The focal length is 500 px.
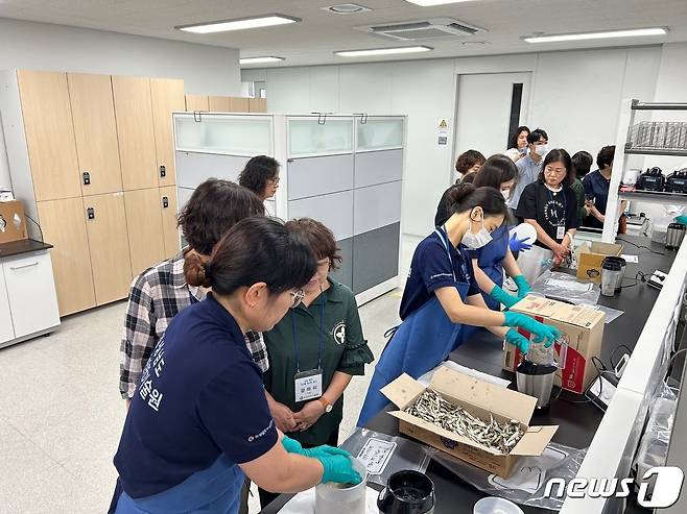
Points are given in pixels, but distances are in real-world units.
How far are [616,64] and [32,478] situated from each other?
6.62m

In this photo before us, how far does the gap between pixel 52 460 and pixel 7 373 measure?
1264 mm

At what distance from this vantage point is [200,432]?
1.02 m

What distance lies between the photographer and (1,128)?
4.30m

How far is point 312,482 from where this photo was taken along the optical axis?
3.62 ft

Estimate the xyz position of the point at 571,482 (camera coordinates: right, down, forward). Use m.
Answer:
(0.30, 0.29, 0.66)

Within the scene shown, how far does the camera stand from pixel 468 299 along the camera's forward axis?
89.7 inches

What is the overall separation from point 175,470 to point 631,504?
100 centimetres

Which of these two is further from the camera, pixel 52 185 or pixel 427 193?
pixel 427 193

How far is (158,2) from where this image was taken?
3.58 metres

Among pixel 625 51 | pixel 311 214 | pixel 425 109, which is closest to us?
pixel 311 214

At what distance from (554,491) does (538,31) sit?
4622mm

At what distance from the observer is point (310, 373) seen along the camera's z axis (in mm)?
1739

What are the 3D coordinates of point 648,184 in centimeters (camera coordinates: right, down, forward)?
(211, -50, 347)

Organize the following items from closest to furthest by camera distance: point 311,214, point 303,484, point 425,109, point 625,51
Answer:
point 303,484, point 311,214, point 625,51, point 425,109

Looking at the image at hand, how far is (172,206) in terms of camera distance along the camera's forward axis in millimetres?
5258

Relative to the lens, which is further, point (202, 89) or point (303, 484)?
point (202, 89)

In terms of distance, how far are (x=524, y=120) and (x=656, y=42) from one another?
160 cm

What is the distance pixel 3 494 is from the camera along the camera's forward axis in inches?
96.6

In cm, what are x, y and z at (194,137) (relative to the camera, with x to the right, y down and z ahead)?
(-125, -101, 424)

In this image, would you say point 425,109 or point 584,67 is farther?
point 425,109

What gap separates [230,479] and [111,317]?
12.7ft

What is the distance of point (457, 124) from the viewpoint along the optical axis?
7.12 m
